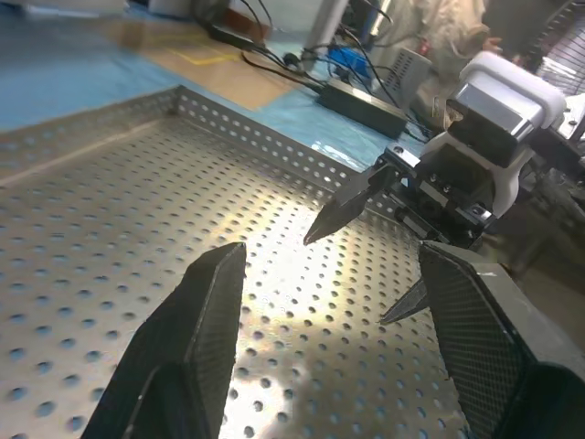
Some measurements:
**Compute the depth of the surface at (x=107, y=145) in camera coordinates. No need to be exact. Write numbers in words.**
Three hundred thirty-six millimetres

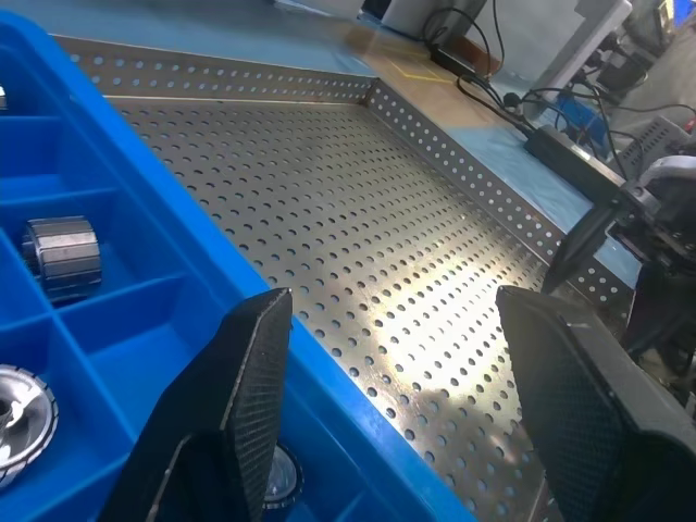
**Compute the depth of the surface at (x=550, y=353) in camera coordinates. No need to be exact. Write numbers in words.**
Seventy-eight millimetres

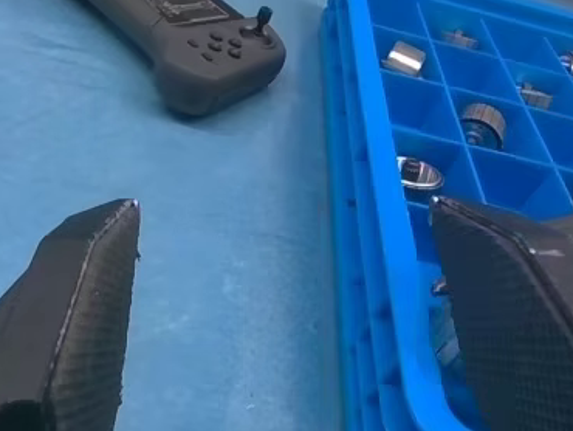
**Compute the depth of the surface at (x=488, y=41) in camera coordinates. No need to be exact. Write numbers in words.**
Four hundred forty-four millimetres

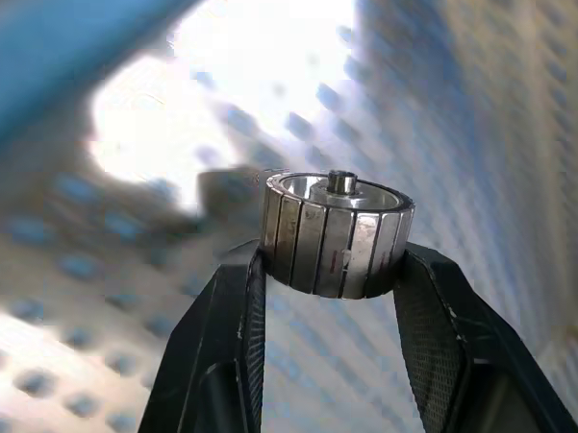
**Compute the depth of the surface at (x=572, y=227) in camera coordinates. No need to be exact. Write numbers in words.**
Two hundred fifty-nine millimetres

